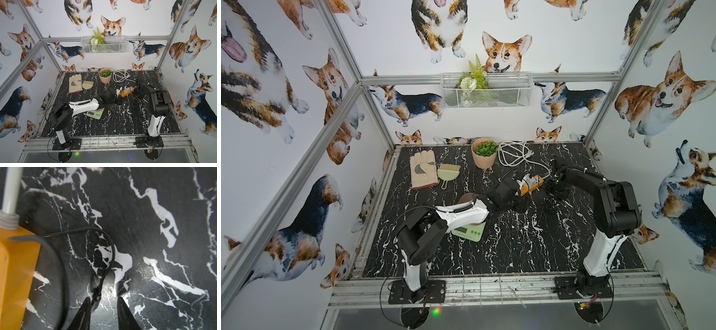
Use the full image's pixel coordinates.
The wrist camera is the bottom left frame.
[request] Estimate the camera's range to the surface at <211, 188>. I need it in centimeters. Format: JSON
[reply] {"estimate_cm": 7.5}
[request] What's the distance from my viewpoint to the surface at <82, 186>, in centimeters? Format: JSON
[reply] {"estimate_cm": 7.7}
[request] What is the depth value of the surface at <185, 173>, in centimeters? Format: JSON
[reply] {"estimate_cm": 7.3}
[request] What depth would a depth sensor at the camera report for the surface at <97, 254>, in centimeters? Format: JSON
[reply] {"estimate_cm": 9.1}
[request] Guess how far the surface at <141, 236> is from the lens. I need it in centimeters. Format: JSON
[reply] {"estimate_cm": 8.6}
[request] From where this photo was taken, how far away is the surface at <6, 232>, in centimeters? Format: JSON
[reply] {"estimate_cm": 6.9}
